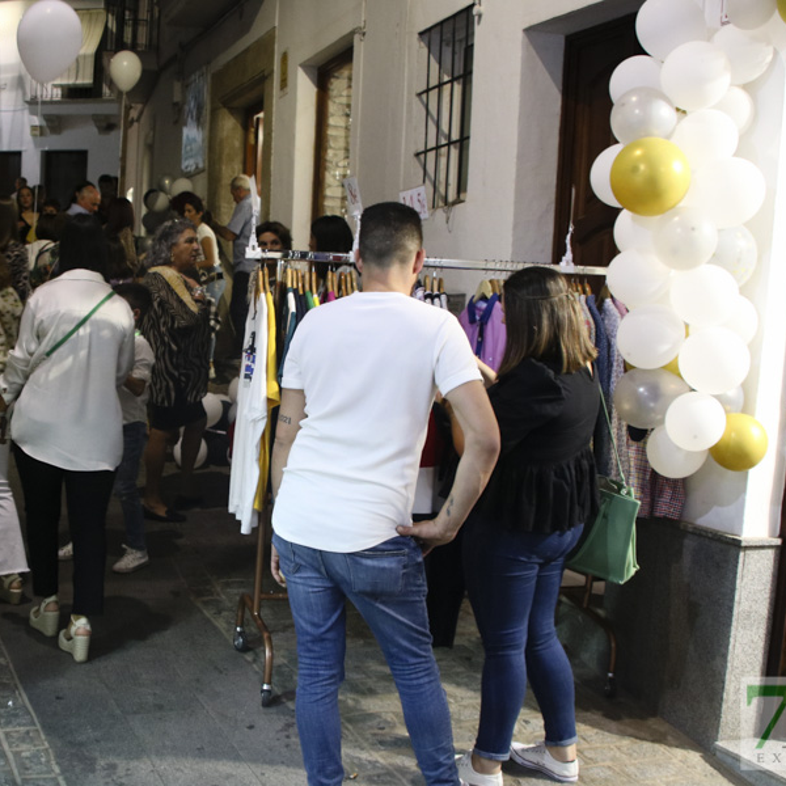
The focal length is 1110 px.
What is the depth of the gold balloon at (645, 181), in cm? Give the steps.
Opposite edges: (609, 176), (690, 176)
Actual size ≈ 27.8 cm
Apparent size = 690 - 609 = 81 px
Depth = focal length · actual size / apparent size = 1110 · 27.8 / 81 = 381.0 cm
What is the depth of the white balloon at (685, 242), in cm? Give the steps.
Opposite edges: (652, 238), (717, 238)
Actual size ≈ 22.7 cm
Apparent size = 717 - 652 = 65 px
Depth = focal length · actual size / apparent size = 1110 · 22.7 / 65 = 387.6 cm
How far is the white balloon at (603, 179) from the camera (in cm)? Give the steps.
Opposite edges: (616, 143), (614, 207)
Actual size ≈ 24.2 cm
Apparent size = √((616 - 614)² + (207 - 143)²) = 64 px
Depth = focal length · actual size / apparent size = 1110 · 24.2 / 64 = 419.7 cm
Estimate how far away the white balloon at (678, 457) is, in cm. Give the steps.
Opposite edges: (647, 439), (700, 467)
Actual size ≈ 21.9 cm
Apparent size = √((700 - 647)² + (467 - 439)²) = 60 px
Depth = focal length · actual size / apparent size = 1110 · 21.9 / 60 = 405.1 cm
